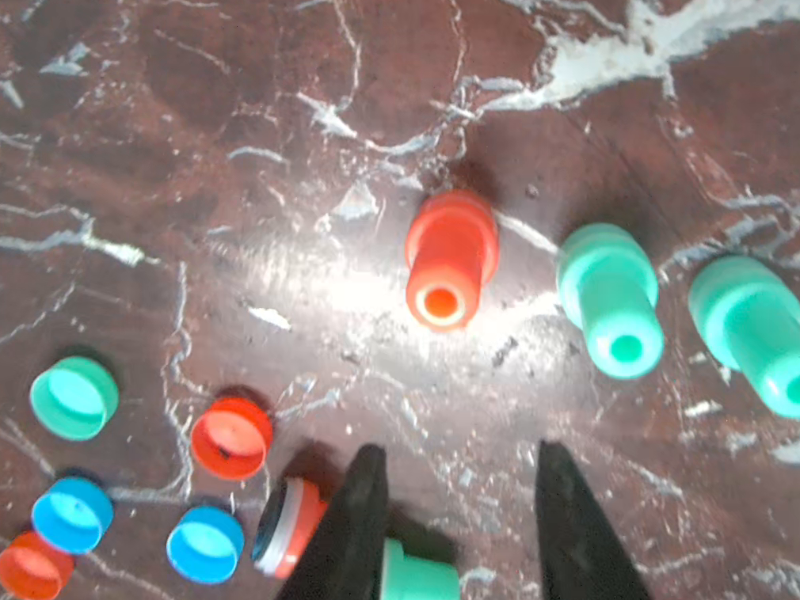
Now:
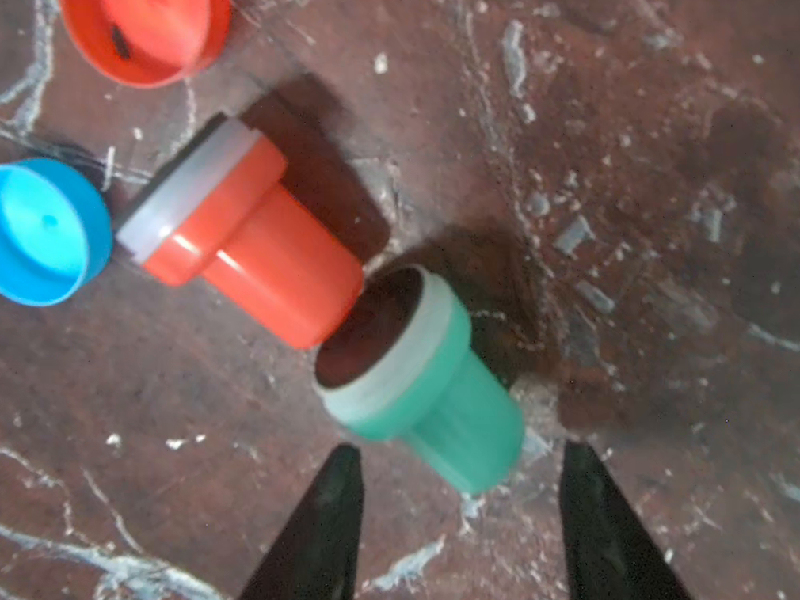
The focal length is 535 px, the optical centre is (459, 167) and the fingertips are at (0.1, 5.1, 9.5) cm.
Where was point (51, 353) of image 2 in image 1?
[226, 594]
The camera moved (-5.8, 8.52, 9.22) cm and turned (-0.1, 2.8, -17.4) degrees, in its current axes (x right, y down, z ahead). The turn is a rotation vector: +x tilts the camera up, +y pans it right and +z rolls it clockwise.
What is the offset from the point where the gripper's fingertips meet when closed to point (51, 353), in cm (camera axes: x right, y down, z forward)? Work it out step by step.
Same point in image 1: (226, 594)
Lens distortion: small, but non-square pixels can throw off triangulation
Estimated depth ≈ 11.8 cm
Right of the camera ≈ -9.0 cm
Down from the camera ≈ 3.8 cm
From the fingertips = (right, down, depth) − fingertips = (-9.0, 3.8, 11.8) − (0.1, 5.1, 9.5) = (-9.1, -1.3, 2.3) cm
Between the fingers? no
